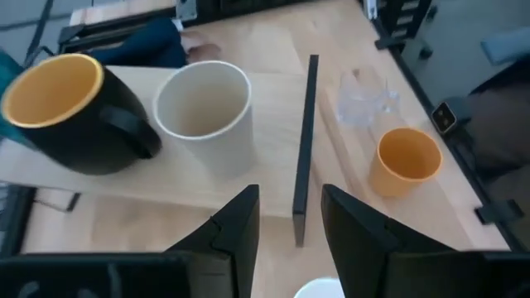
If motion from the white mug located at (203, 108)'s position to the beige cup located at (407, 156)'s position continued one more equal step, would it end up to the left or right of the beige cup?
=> right
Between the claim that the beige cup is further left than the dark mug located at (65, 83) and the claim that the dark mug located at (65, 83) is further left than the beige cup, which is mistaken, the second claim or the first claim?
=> the first claim
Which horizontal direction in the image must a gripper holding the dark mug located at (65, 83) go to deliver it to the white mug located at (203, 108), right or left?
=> right
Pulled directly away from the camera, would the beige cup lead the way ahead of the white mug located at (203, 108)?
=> yes
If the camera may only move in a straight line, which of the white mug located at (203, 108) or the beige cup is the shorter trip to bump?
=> the white mug
